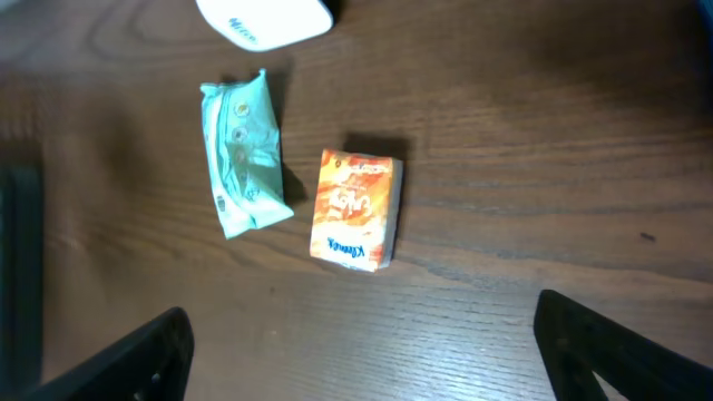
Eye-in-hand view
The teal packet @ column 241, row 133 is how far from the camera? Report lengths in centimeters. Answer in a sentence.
Relative to the camera, the teal packet @ column 241, row 133 sits at a depth of 27.0 cm.
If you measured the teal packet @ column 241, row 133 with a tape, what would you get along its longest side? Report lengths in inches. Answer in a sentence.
A ruler laid along the teal packet @ column 241, row 133 would read about 4.4 in.
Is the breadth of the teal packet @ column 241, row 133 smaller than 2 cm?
No.
